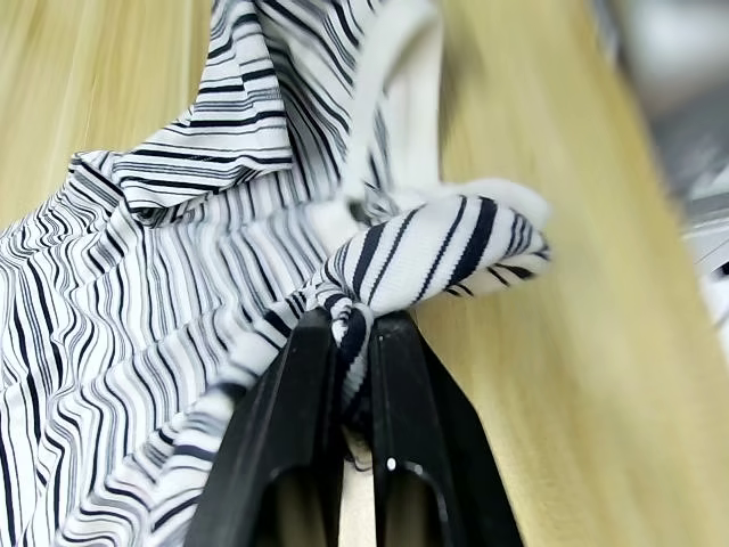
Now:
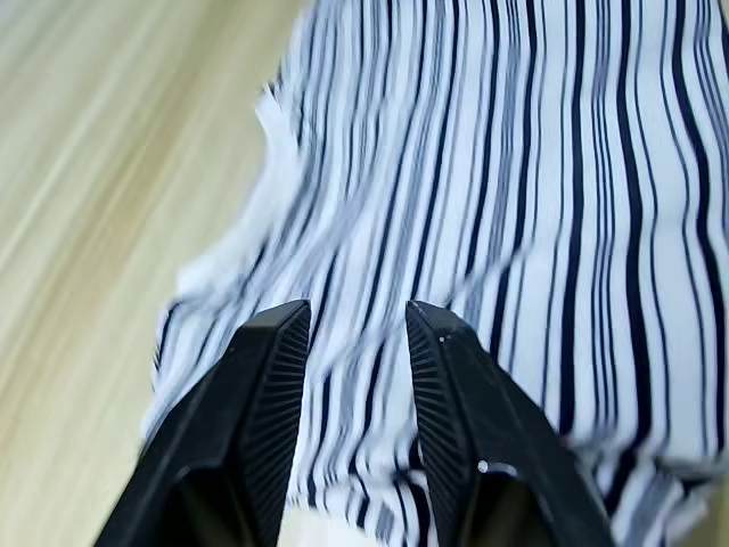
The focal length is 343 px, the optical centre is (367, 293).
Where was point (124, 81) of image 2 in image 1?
out of view
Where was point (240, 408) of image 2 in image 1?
on the gripper
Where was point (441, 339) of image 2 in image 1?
on the gripper
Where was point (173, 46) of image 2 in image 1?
out of view
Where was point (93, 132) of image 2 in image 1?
out of view
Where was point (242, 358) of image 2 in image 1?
on the gripper
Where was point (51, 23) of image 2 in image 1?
out of view
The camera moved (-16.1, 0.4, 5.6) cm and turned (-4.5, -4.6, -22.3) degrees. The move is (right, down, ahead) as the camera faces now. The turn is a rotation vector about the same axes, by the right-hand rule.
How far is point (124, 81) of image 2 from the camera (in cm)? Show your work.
In image 1: out of view, so can't triangulate
Estimated depth ≈ 29.2 cm
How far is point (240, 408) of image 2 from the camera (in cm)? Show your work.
In image 1: it moves with the camera, so can't triangulate
Estimated depth ≈ 5.8 cm
